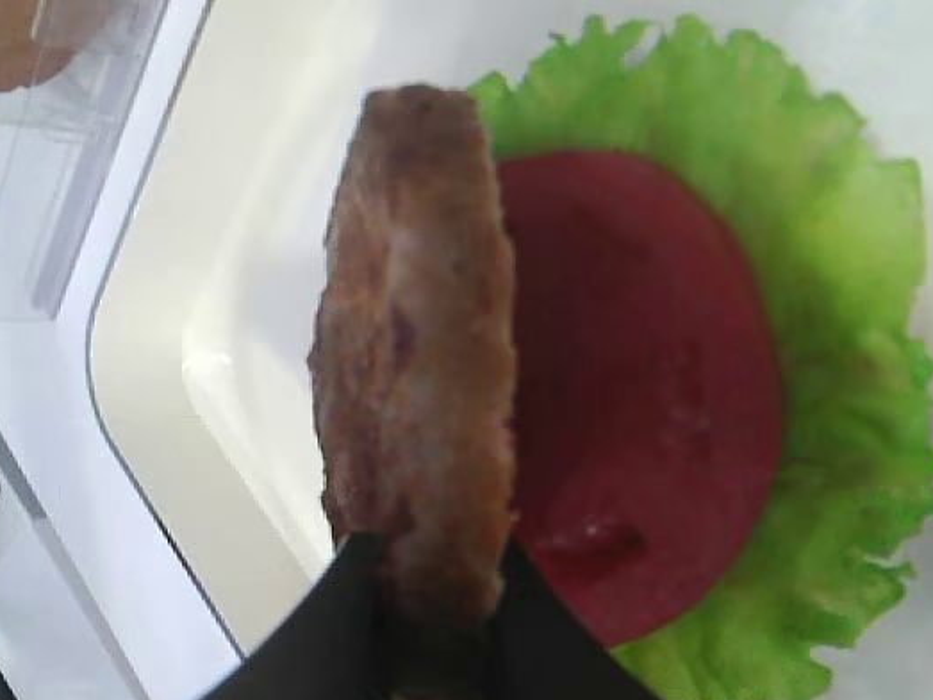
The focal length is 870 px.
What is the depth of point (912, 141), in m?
0.134
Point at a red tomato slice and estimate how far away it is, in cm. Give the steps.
Pixel: (653, 413)
Edge pixels: (635, 155), (654, 632)
Apparent size = √((654 − 635)² + (632 − 155)²) = 477 px
True size ≈ 7.6 cm
Distance from the camera = focal length × true size / apparent size = 870 × 7.6 / 477 = 13.9 cm
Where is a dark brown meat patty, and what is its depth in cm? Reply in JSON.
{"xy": [416, 358], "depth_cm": 9.2}
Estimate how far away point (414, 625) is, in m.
0.100
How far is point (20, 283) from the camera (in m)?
0.300
